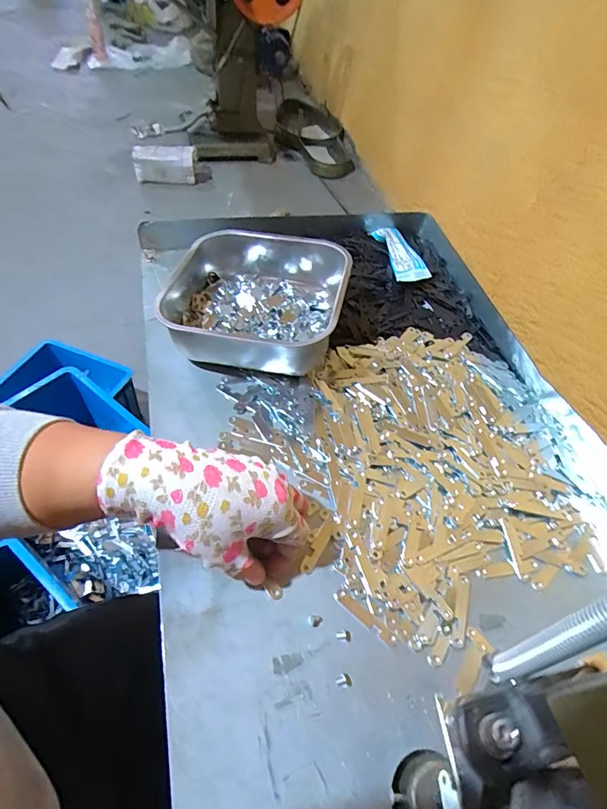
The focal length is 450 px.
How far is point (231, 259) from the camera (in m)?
0.461
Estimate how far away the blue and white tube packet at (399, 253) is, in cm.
60.8
